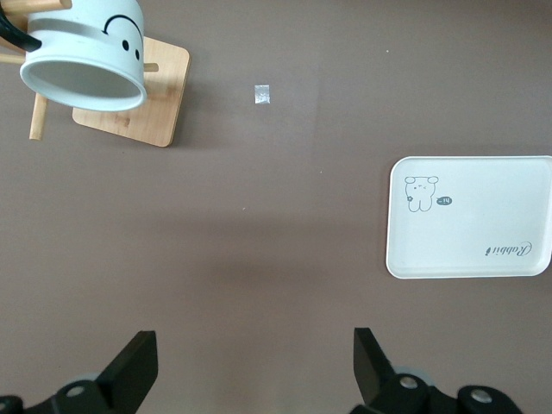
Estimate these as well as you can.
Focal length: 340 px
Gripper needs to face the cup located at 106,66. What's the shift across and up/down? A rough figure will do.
13 centimeters to the left; 17 centimeters up

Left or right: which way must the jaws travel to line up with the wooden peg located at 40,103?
left

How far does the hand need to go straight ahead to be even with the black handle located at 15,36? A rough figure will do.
roughly 9 centimeters

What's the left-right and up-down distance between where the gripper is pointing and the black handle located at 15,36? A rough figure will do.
18 centimeters to the left; 18 centimeters up

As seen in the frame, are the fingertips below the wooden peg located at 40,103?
yes

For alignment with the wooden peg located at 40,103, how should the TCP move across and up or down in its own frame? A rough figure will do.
21 centimeters to the left; 15 centimeters up

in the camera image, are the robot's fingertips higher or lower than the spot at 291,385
higher

